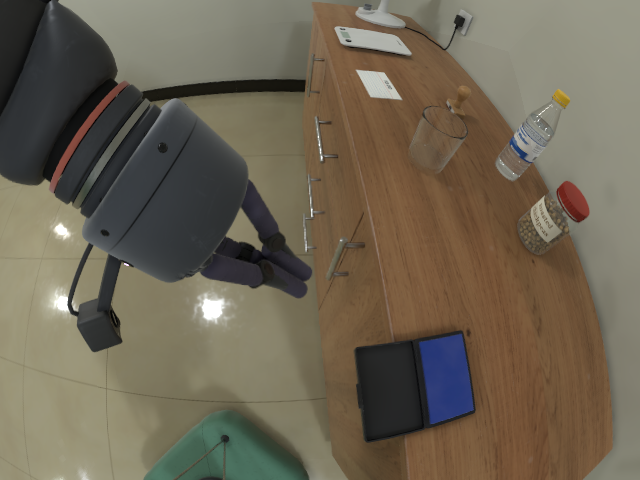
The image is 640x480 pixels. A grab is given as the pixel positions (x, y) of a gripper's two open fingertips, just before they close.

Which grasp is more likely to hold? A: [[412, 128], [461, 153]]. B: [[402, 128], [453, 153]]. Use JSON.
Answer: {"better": "A", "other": "finger_hits_object"}

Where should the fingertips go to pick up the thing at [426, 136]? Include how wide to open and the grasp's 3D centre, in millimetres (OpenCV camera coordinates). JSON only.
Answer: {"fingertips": [[415, 121], [462, 148]], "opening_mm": 90, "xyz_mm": [194, -172, 403]}

